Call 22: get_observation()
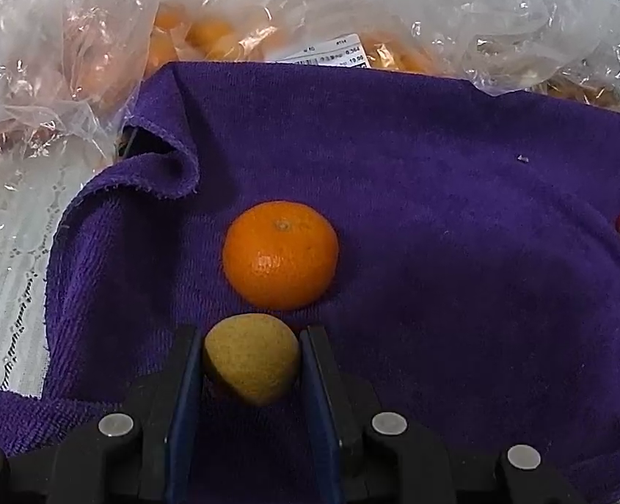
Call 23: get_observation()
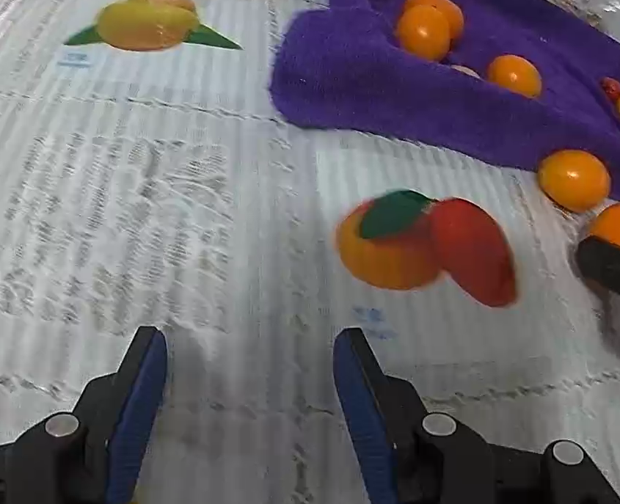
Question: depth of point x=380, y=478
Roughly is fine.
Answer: 0.08 m

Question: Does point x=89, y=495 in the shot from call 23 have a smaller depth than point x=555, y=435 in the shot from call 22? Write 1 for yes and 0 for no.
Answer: 1

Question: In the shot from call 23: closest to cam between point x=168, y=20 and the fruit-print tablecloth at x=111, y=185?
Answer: The fruit-print tablecloth at x=111, y=185

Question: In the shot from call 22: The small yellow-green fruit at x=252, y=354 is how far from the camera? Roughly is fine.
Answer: 0.11 m

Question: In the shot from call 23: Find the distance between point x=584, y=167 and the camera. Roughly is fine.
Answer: 0.20 m

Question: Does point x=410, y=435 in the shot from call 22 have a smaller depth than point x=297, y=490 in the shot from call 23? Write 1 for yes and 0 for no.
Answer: 1

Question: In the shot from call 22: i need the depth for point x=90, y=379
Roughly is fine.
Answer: 0.11 m

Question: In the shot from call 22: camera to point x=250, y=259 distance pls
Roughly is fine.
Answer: 0.14 m

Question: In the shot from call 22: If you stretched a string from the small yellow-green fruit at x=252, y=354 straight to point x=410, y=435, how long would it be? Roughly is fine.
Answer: 0.04 m

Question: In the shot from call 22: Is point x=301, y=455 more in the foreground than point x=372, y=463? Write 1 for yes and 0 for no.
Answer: 0

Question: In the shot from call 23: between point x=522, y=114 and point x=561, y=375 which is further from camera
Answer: Point x=522, y=114

